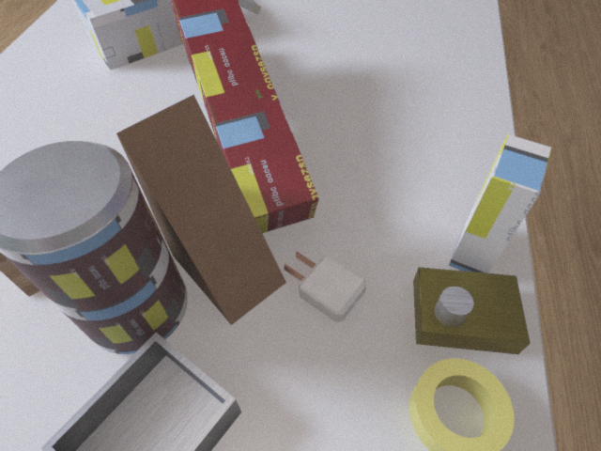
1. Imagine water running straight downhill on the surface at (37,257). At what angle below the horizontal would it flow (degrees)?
89°
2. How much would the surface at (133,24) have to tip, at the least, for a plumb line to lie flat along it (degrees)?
0°
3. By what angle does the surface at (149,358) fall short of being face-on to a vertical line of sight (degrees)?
90°
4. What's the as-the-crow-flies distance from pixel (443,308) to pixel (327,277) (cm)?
7.4 cm
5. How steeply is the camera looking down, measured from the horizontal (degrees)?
53°
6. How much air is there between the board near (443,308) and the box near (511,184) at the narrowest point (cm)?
0.5 cm
